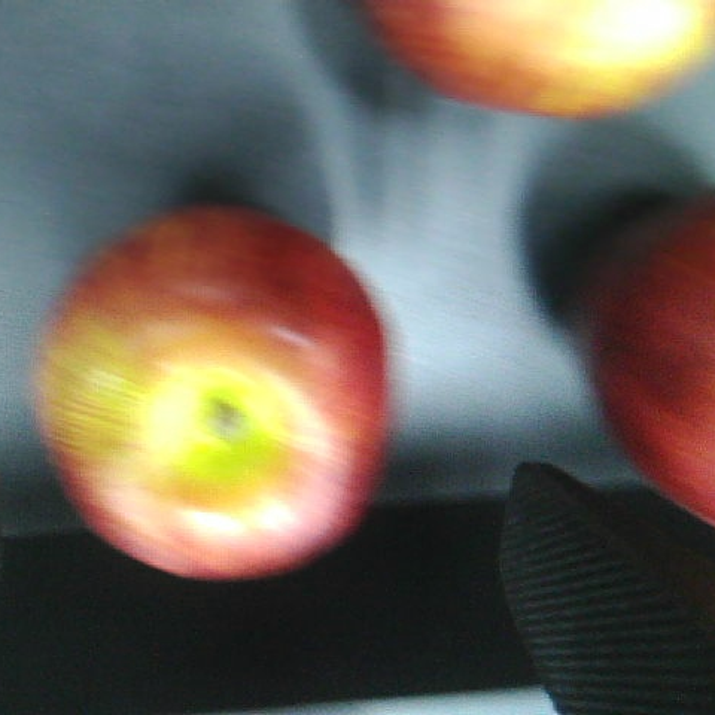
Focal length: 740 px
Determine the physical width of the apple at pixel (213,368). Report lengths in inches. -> ~2.6 inches
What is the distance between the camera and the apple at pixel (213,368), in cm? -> ~12.5 centimetres
